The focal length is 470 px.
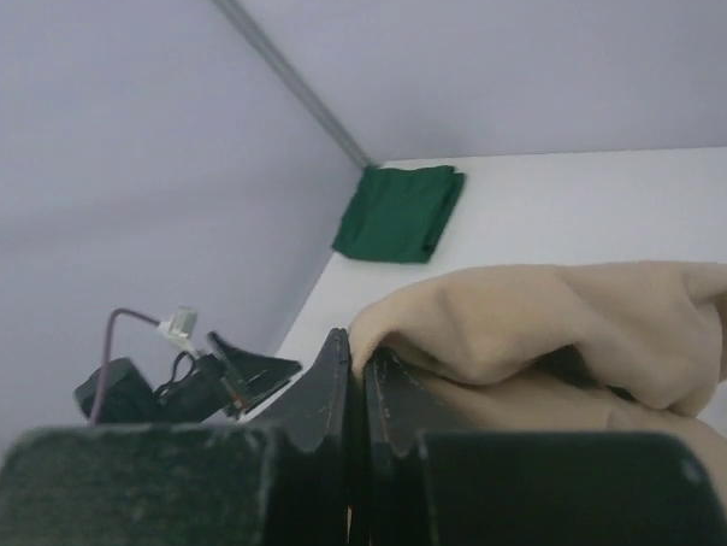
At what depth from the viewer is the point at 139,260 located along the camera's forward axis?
2.757 feet

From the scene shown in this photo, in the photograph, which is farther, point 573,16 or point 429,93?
point 429,93

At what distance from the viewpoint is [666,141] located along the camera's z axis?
72.6cm

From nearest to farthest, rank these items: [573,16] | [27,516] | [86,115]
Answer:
[27,516]
[573,16]
[86,115]

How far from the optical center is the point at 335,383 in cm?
9.5

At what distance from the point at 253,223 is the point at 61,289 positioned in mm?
380

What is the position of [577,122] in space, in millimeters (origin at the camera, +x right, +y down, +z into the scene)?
(354, -249, 775)

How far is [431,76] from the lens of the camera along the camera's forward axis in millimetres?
834

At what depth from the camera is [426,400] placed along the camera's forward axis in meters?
0.09

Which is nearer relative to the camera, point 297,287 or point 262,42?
point 262,42

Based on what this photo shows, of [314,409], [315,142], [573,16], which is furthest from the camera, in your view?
[315,142]

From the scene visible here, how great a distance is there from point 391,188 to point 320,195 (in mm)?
190

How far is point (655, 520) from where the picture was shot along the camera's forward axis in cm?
2.9

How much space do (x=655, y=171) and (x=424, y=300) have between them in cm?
74.9

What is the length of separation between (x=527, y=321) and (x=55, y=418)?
2.927ft

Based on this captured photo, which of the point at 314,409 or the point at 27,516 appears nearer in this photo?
the point at 27,516

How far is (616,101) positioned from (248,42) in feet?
2.22

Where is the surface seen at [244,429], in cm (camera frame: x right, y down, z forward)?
(-0.8, 1.1, 3.3)

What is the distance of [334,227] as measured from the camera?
116.3 cm

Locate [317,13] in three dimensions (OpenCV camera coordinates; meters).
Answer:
(-0.082, -0.452, 0.817)

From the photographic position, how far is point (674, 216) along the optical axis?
666 millimetres

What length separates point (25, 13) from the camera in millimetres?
669

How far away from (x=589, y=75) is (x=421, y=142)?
0.39m
